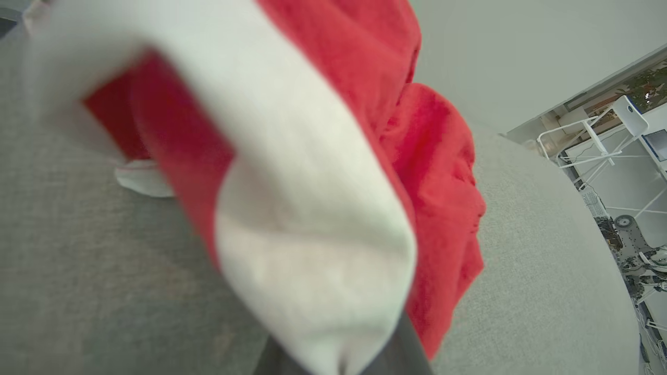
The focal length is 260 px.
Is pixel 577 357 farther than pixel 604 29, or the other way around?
pixel 604 29

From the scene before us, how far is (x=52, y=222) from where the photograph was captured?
0.086 metres

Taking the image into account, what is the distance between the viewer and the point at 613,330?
0.989 ft

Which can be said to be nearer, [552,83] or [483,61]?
[483,61]

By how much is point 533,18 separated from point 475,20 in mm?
128

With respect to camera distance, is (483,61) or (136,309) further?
(483,61)

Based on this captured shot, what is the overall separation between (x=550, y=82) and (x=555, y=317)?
2.262 ft

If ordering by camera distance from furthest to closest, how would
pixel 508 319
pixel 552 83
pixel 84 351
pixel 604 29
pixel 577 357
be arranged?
pixel 552 83
pixel 604 29
pixel 577 357
pixel 508 319
pixel 84 351

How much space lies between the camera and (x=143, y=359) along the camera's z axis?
0.078m

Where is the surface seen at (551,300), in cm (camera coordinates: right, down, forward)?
(20.7, 10.8, 23.6)

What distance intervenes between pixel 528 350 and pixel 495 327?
4.2cm

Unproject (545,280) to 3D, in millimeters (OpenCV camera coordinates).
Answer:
(210, 92, 247)

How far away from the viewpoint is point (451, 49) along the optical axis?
1.764ft

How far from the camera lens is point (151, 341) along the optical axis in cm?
8.1

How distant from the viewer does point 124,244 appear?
0.297ft

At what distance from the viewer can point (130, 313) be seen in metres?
0.082

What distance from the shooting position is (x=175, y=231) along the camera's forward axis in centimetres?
10.0

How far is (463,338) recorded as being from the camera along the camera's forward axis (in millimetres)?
153

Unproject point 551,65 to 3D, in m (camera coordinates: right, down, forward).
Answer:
(0.535, -0.301, 0.607)

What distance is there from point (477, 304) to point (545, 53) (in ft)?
2.259

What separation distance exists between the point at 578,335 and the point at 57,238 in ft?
1.287

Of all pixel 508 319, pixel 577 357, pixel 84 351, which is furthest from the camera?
pixel 577 357

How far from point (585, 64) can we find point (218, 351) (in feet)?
3.038
